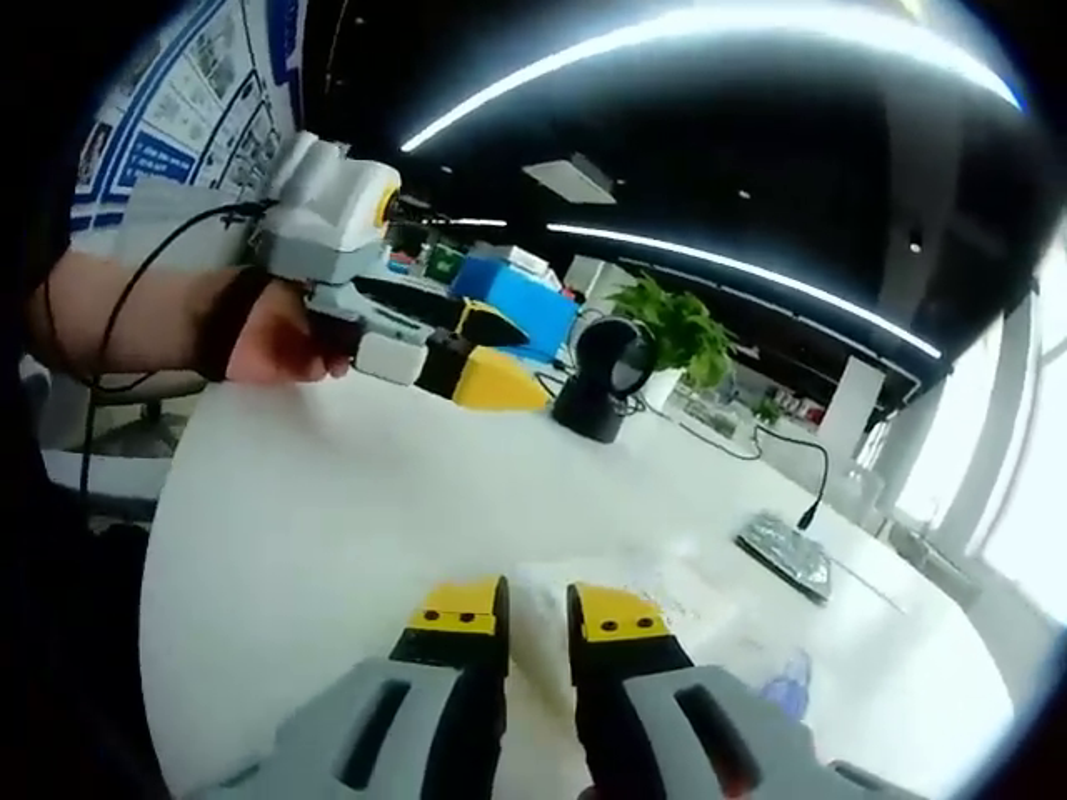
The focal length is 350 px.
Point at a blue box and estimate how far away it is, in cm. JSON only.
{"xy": [539, 309], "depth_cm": 67.2}
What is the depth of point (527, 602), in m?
0.130
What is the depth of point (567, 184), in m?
3.690
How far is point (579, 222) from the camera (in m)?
4.816
